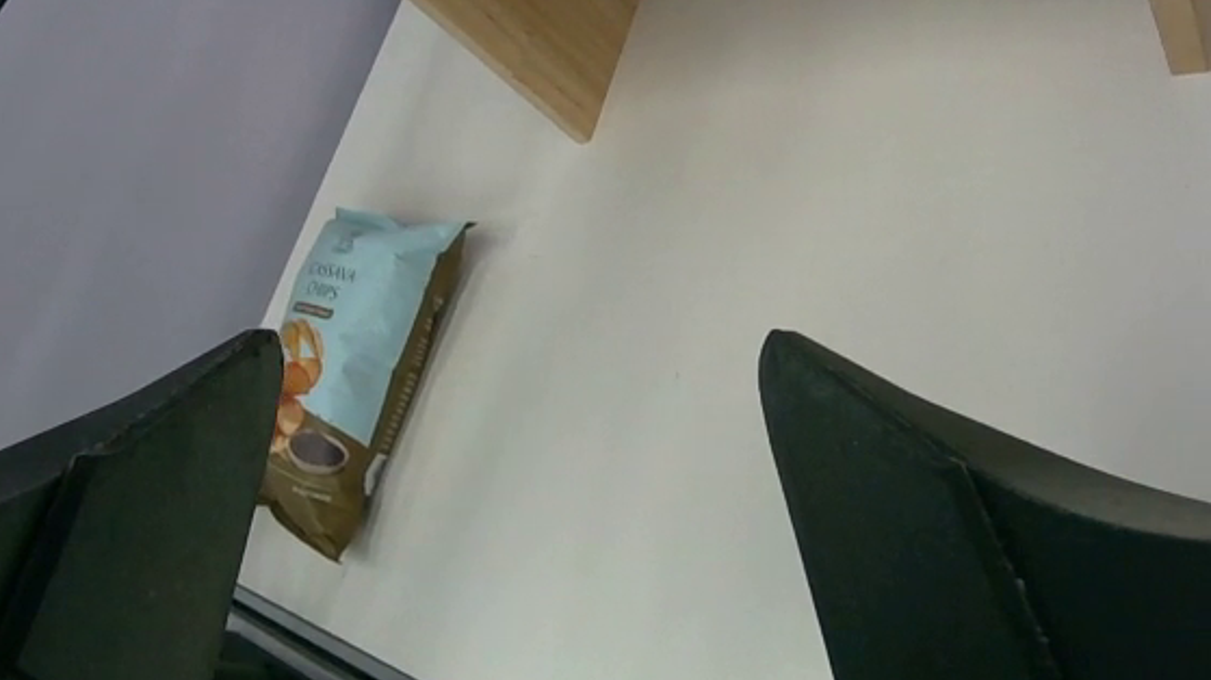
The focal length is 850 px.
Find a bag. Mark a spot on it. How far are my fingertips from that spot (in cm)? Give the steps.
Where the fingertips would meet: pixel (516, 351), depth ≈ 14.9 cm
Bag: pixel (375, 284), depth ≈ 64.0 cm
Ahead = object depth - fingertip depth = 64.0 - 14.9 = 49.1 cm
Right of the fingertips ≈ -11.2 cm
Down from the fingertips ≈ 1.4 cm
Total distance = √(ahead² + right² + down²) = √(49.1² + (-11.2)² + 1.4²) = 50.4 cm
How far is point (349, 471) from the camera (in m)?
0.611
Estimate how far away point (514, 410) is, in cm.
58.5
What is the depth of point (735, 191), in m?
0.544
